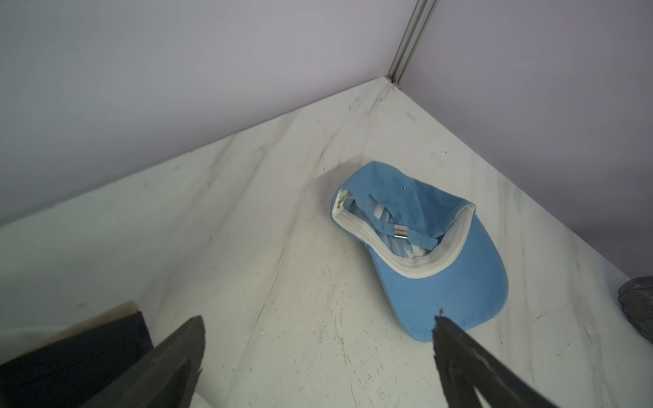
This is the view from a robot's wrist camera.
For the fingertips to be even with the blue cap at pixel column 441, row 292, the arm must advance 0.16 meters.
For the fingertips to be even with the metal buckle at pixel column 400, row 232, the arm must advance 0.23 meters.
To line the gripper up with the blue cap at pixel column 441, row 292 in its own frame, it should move 0.16 meters to the right and 0.16 meters down.
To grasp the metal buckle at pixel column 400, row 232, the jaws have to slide right.
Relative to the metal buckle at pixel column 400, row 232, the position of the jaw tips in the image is lower.
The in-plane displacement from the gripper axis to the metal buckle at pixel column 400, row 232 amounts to 0.12 meters to the right and 0.11 meters down.
